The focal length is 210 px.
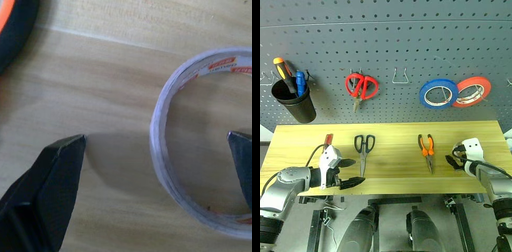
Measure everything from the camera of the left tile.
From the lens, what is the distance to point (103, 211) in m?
0.10

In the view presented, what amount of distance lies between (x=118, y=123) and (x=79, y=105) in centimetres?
2.3

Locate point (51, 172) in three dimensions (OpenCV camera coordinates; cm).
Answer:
(-2.3, 1.5, 6.6)

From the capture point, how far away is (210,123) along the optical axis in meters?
0.11

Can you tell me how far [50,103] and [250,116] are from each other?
0.11 meters

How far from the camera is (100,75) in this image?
0.378ft

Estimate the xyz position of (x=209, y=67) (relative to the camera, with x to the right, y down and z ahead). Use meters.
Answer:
(0.045, -0.031, 0.108)

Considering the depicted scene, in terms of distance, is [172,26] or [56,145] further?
[172,26]

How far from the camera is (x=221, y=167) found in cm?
10.4

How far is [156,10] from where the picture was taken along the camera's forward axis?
122mm

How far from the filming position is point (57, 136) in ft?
0.36

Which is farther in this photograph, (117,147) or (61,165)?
(117,147)

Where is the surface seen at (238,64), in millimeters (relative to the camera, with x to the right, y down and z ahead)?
(61, -33, 108)

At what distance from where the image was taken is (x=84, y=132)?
0.11m

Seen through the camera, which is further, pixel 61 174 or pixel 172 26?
pixel 172 26

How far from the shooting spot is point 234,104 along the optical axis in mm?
110

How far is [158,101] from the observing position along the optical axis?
0.324ft

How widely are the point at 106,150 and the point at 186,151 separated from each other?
0.04m

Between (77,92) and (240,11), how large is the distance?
11.0 centimetres

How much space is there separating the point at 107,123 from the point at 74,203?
43 millimetres

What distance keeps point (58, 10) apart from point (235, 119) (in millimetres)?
118
